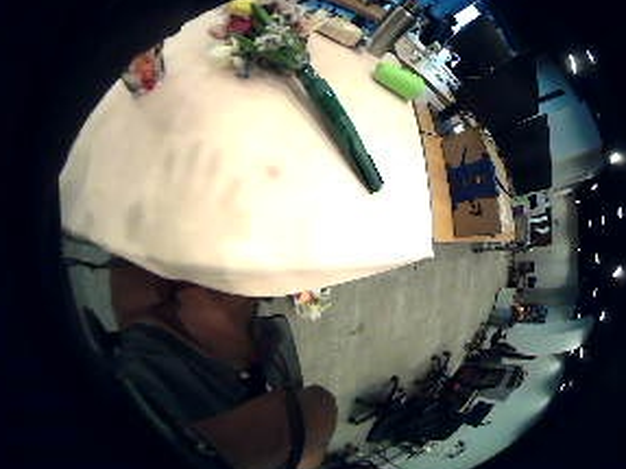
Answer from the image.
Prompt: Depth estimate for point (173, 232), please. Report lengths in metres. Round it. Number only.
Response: 0.17

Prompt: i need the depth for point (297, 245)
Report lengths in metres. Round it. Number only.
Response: 0.23

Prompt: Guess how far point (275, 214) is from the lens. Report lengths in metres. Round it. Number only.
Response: 0.22

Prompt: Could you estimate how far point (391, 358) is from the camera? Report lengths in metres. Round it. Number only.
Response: 1.23

